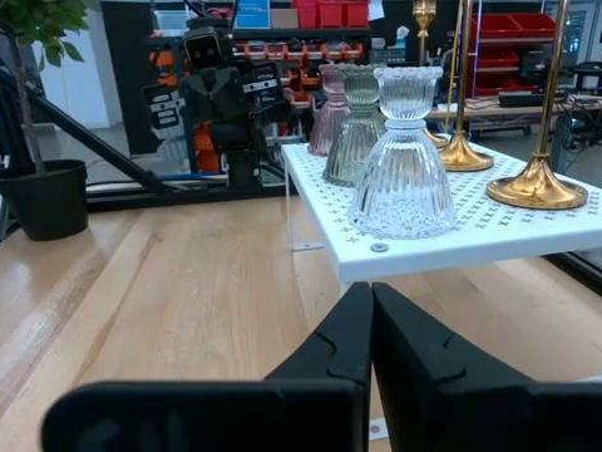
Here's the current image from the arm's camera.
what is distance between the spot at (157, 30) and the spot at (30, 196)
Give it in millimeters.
around 2597 millimeters

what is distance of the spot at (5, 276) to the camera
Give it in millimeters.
around 520 millimeters

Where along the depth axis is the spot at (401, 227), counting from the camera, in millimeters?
around 227 millimeters

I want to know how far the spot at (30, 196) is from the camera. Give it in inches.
around 22.8 inches

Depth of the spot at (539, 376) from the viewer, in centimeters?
around 30.2 centimeters

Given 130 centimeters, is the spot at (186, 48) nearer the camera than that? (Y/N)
Y

